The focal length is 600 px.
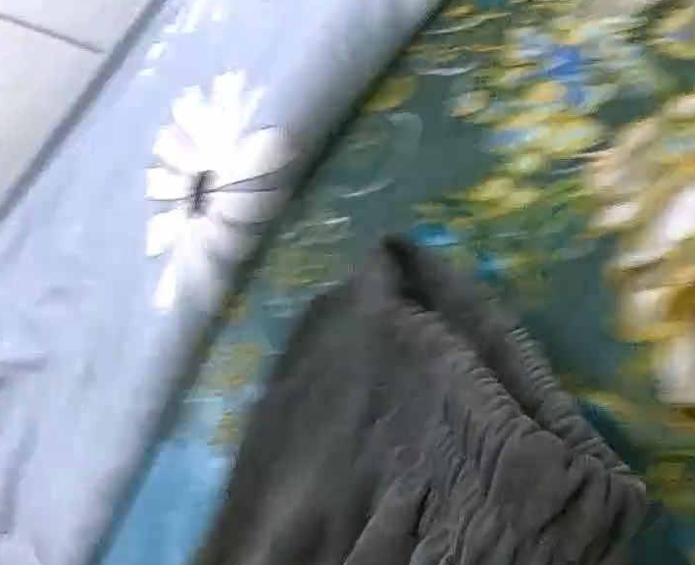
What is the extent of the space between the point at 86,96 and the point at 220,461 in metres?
0.710

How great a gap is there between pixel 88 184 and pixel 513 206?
56.6cm

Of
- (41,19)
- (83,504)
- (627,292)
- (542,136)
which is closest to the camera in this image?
(627,292)

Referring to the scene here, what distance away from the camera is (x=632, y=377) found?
210 millimetres

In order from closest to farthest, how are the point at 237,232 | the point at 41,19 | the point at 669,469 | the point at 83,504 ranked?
the point at 669,469, the point at 237,232, the point at 83,504, the point at 41,19

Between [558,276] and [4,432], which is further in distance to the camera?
[4,432]

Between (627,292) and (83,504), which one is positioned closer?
(627,292)

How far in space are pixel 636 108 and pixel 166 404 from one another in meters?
0.416

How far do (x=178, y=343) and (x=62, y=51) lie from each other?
3.412 ft

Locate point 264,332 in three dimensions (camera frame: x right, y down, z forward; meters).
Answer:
(-0.057, 0.032, 0.412)

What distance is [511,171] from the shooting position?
0.288 m

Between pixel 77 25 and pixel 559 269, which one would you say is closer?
pixel 559 269

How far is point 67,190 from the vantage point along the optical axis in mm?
754

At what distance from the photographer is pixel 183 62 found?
1.702ft

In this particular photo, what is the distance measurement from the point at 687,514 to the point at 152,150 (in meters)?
0.501

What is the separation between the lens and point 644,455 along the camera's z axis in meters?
0.196

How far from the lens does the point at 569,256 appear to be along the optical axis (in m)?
0.249

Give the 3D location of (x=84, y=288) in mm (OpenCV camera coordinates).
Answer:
(-284, -8, 612)

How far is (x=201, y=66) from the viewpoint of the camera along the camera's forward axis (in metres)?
0.496

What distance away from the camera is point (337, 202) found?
388 mm

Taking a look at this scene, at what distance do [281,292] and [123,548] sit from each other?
0.342 metres

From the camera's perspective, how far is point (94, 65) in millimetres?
913

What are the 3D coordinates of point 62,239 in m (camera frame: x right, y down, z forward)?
(-0.357, -0.073, 0.700)
